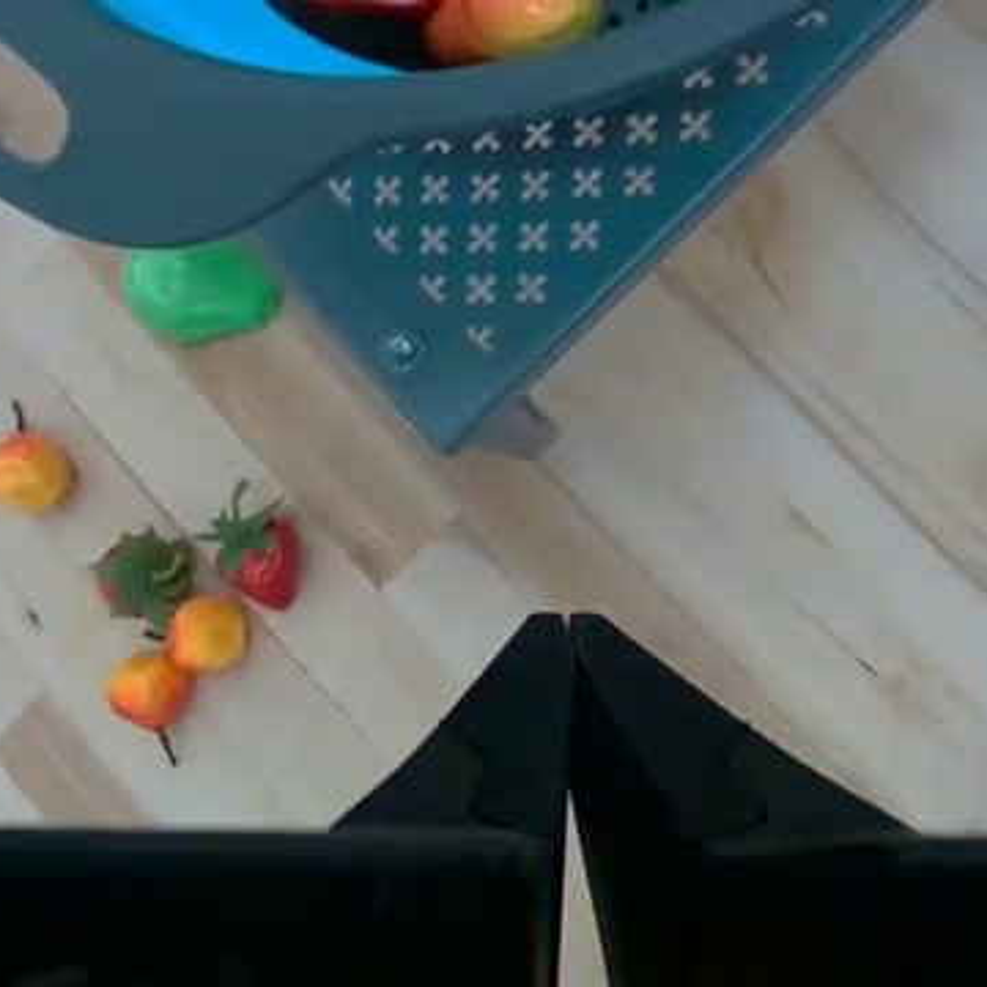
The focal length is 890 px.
**Question:** Is the small orange fruit at 204,631 small enough across to fit a 7 centimetres opening?
a: No
b: Yes
**Answer:** b

**Question:** Could you estimate how far the small orange fruit at 204,631 is from the camera?
a: 33.3 centimetres
b: 57.1 centimetres
c: 19.4 centimetres
**Answer:** a

